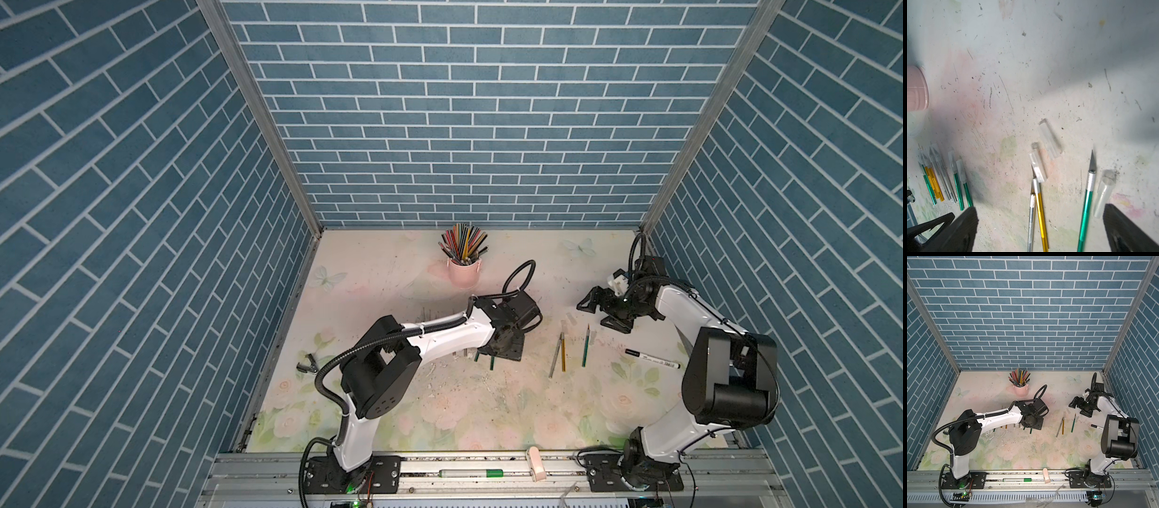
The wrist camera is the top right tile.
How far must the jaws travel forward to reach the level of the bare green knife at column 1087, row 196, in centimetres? 5 centimetres.
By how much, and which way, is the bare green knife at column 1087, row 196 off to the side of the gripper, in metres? 0.05 metres to the right.
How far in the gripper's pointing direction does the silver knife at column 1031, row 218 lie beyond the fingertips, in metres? 0.07 metres.
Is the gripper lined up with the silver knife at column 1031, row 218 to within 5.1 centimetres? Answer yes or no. No.
